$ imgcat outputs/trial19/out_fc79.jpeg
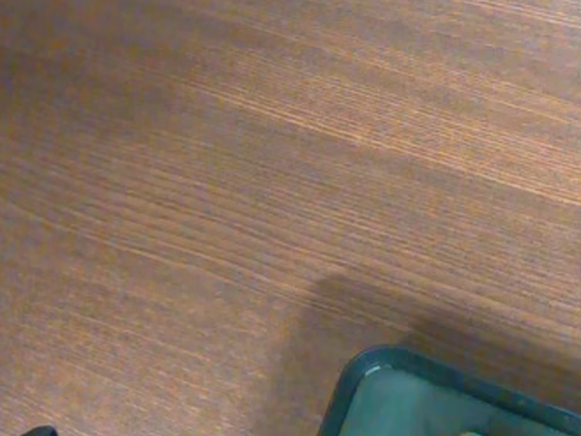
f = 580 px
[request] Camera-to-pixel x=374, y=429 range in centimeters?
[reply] 28.8 cm
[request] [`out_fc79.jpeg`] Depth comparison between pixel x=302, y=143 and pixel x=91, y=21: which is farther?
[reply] Pixel x=91, y=21
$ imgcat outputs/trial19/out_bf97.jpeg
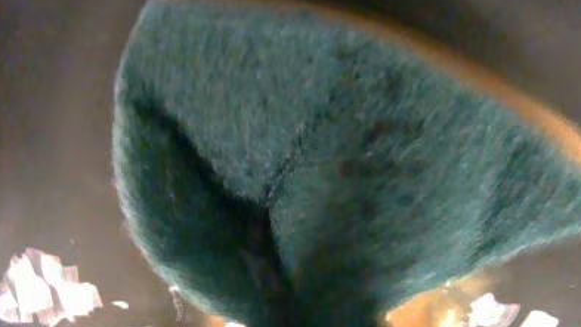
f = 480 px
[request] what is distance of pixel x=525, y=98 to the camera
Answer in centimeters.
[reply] 8.7 cm
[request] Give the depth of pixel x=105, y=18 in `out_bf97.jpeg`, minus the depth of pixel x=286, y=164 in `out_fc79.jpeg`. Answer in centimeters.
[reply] -26.1 cm
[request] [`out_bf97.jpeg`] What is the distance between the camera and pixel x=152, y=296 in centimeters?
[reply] 11.0 cm
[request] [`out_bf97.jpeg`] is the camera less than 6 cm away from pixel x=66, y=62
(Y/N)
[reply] N
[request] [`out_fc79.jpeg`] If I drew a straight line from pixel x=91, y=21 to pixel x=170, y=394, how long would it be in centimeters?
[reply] 25.4 cm
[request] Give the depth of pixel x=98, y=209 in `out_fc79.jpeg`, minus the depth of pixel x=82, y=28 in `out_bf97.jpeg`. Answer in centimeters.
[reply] 26.8 cm
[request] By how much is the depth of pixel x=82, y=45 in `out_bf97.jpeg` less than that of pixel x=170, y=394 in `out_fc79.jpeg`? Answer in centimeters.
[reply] 22.3 cm
